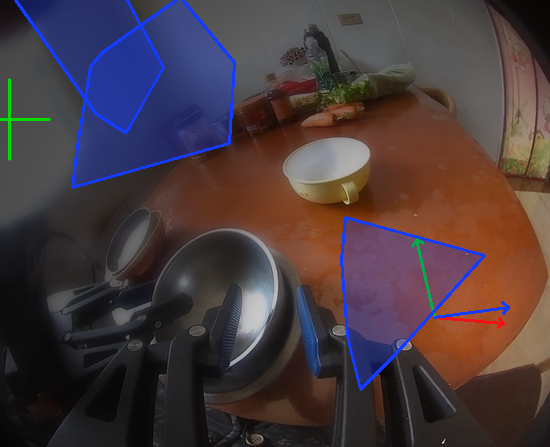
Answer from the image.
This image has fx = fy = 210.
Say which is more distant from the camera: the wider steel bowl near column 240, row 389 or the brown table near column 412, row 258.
I'd go with the brown table.

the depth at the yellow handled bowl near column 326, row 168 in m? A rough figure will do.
About 0.29 m.

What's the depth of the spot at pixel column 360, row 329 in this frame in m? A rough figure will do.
Approximately 0.15 m.

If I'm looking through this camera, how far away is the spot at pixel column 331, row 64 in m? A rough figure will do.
It's about 0.56 m away.

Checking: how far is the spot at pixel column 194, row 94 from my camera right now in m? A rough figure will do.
Depth: 1.18 m.

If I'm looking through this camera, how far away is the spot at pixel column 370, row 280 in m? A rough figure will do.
Around 0.17 m.

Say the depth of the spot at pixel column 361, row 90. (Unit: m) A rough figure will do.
0.41 m, roughly.

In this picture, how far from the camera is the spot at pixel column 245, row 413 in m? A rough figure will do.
Close to 0.13 m.

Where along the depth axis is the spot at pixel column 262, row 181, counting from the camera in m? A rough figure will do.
Close to 0.35 m.

